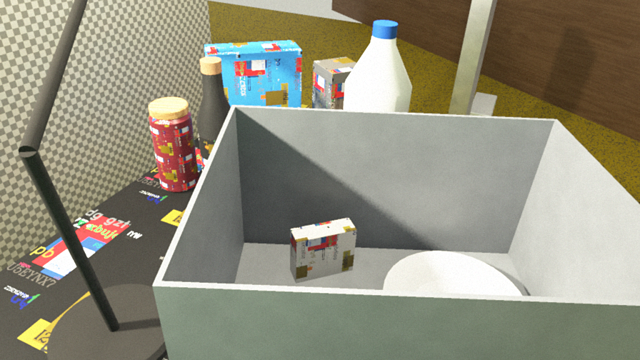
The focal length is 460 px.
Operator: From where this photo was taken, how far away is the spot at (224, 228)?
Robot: Roughly 521 millimeters.
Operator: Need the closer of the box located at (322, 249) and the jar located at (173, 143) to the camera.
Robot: Going with the box.
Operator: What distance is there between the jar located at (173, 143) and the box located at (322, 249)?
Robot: Looks like 306 millimeters.
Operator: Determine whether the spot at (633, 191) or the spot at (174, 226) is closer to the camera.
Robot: The spot at (174, 226) is in front.
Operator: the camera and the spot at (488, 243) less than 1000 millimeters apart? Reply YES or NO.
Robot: YES
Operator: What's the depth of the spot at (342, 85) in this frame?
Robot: 751 millimeters.
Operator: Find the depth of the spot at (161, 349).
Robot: About 500 millimeters.
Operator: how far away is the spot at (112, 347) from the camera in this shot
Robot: Its depth is about 497 millimeters.
